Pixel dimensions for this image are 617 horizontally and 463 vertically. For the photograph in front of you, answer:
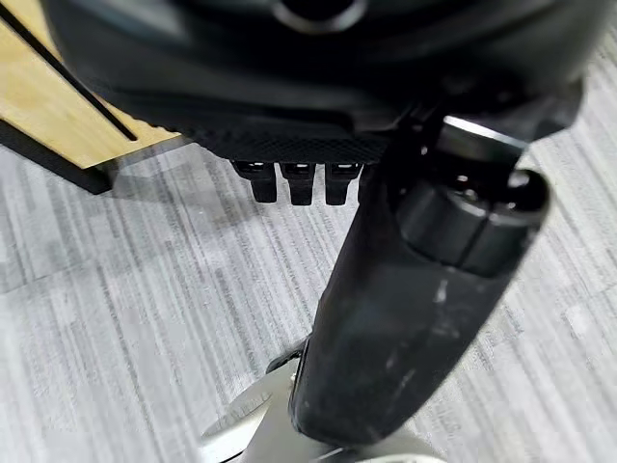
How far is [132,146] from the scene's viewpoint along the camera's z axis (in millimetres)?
538

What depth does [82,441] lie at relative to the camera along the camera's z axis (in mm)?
526

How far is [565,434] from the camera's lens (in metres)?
0.554

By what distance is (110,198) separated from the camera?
2.027 feet

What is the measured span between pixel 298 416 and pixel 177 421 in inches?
22.69

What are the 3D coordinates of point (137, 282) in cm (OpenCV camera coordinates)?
(-36.5, 7.6, 58.5)

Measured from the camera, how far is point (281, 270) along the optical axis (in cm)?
60.0

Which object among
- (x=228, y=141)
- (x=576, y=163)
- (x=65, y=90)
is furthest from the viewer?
(x=576, y=163)

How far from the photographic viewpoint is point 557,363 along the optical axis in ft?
1.906

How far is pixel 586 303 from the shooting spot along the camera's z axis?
1.999 ft

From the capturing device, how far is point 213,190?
24.78 inches

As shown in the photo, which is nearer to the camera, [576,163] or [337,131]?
[337,131]

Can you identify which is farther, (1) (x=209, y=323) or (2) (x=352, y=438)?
(1) (x=209, y=323)

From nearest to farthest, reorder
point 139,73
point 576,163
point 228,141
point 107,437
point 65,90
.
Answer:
point 139,73, point 228,141, point 65,90, point 107,437, point 576,163

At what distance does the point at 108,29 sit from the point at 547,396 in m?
0.775

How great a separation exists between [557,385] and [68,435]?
924 mm

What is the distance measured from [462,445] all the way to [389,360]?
0.644 meters

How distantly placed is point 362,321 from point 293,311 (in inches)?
21.21

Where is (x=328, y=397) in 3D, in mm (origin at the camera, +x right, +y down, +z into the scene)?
(2, 41, 79)

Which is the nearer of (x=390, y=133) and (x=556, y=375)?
(x=390, y=133)

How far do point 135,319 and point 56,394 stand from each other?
0.188m

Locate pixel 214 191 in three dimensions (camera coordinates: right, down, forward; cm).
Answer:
(-22.9, -11.2, 62.9)

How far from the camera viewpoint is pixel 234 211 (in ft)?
2.039
